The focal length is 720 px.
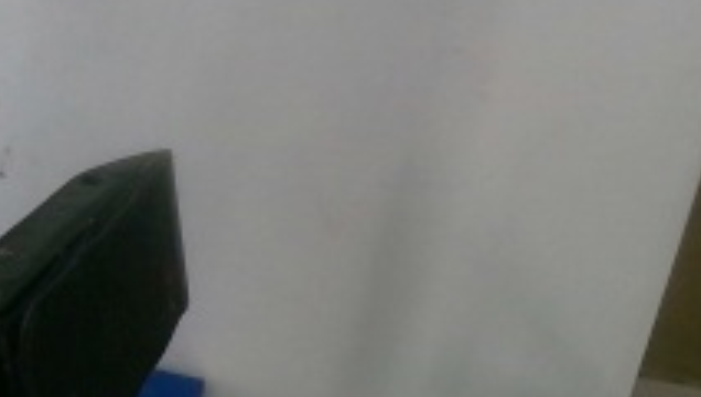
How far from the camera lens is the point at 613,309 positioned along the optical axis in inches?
9.47

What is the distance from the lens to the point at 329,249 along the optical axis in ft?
0.793

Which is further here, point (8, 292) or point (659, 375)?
point (659, 375)

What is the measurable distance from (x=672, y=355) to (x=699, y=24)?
0.200 metres

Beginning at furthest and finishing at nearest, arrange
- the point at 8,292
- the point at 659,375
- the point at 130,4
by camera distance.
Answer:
the point at 659,375, the point at 130,4, the point at 8,292

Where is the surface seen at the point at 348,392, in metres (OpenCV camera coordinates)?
(0.000, 0.065, 0.249)

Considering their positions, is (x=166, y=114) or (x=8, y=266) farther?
(x=166, y=114)

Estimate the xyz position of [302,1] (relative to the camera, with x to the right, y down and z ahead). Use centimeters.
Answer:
(-1.5, -6.4, 22.9)

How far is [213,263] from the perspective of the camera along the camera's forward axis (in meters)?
0.244

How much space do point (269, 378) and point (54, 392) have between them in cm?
18.5

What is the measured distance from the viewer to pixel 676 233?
0.235m

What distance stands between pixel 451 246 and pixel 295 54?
8.1 centimetres

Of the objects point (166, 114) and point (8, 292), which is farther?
point (166, 114)

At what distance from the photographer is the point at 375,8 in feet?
0.749

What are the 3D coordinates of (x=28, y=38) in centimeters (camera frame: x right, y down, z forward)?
(-10.3, -5.2, 23.5)

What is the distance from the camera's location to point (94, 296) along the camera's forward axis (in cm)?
7.7

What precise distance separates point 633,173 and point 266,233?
12.4 centimetres

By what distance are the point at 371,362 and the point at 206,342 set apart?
56 mm

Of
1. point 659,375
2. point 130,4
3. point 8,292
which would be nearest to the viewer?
point 8,292

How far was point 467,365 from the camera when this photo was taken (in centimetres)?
24.6

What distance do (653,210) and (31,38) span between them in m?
0.211

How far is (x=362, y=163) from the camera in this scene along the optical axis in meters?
0.237

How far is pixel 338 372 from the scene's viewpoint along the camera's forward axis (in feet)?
0.815
